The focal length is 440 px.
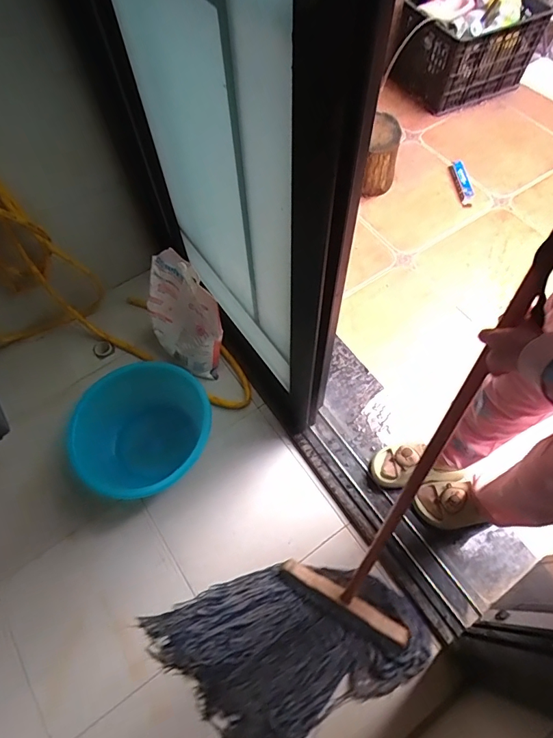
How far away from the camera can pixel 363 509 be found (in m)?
1.113

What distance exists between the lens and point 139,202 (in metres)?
1.380

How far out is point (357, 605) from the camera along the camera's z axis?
3.292 ft

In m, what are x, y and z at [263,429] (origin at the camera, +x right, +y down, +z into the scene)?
(-0.036, 0.173, 1.247)

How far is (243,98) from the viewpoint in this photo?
58.5 centimetres

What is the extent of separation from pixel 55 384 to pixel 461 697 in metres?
1.294

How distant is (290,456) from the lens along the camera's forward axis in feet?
3.949

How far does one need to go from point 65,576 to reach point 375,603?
30.41 inches

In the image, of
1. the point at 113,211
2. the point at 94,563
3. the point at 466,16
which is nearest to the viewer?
the point at 94,563

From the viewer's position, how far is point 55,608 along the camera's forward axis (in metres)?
1.082

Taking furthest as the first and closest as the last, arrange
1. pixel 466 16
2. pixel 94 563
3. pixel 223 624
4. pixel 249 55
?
pixel 466 16 → pixel 94 563 → pixel 223 624 → pixel 249 55

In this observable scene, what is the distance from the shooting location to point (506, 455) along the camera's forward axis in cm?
98.2

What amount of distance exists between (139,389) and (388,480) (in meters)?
0.700

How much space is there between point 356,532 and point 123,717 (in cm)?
66.3

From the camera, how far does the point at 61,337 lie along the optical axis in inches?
55.30

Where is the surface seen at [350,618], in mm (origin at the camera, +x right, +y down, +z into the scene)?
(171, 576, 1010)

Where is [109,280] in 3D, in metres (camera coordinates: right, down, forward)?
(-0.547, -0.290, 1.429)

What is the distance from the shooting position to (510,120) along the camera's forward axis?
1.917 meters

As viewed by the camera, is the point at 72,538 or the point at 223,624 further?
the point at 72,538

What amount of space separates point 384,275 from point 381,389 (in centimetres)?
46.4

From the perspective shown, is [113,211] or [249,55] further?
[113,211]

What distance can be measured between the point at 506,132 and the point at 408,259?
85.5 centimetres

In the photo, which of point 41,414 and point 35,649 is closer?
point 35,649
